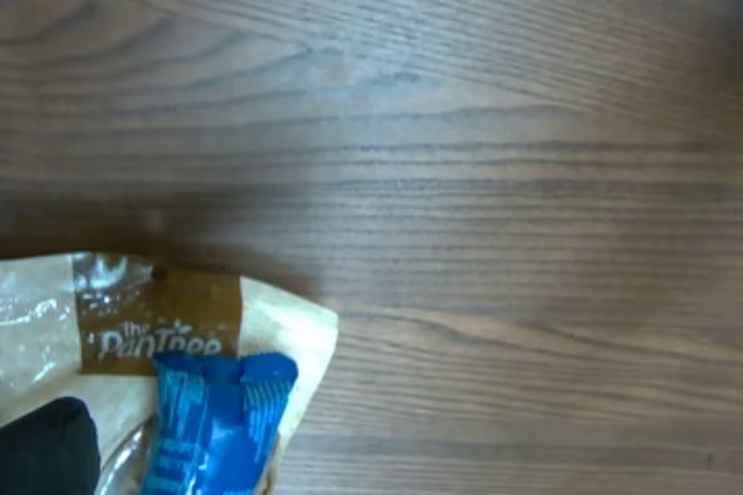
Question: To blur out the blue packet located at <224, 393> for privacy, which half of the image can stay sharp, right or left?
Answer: right

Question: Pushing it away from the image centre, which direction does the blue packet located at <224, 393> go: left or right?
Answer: left

